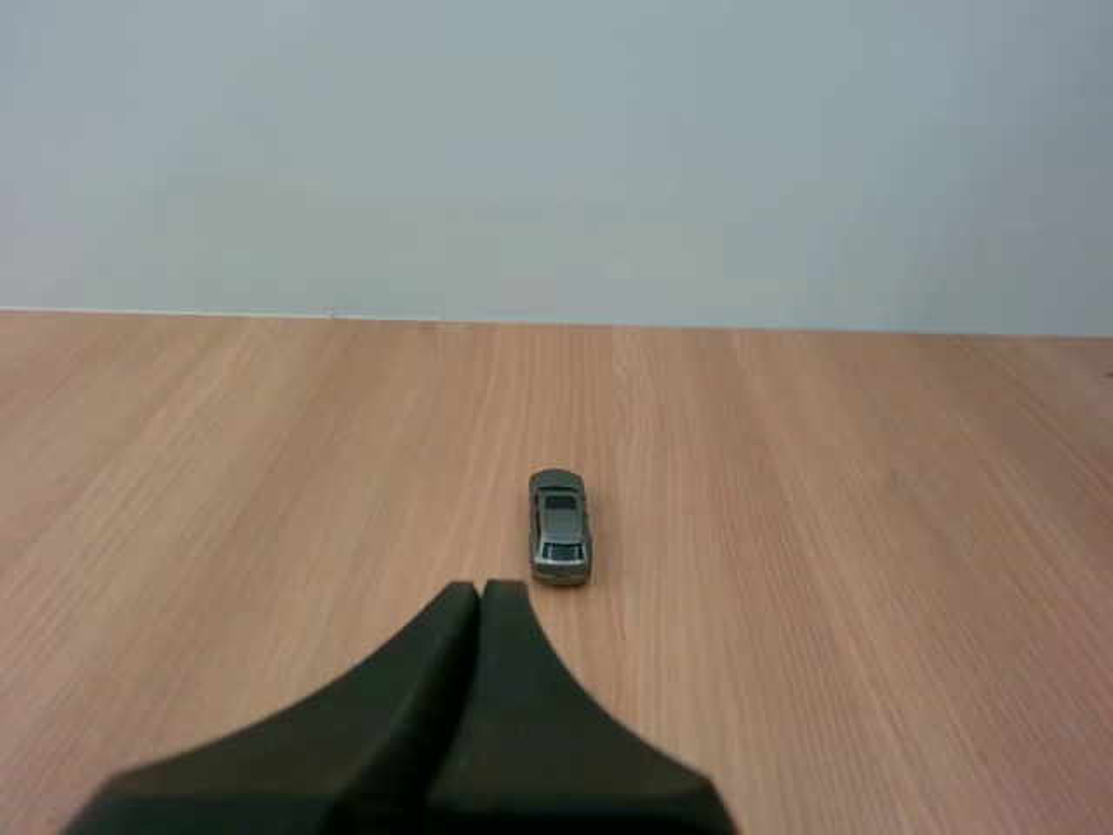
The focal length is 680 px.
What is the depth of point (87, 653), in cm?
25.8
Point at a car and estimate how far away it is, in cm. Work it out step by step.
Pixel: (559, 496)
Edges: (531, 527), (588, 527)
Size in the image = 588 - 531 = 57 px
Real size ≈ 2.5 cm
Distance from the camera = focal length × real size / size in the image = 680 × 2.5 / 57 = 29.8 cm
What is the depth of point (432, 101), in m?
0.402
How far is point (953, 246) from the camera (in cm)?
44.6
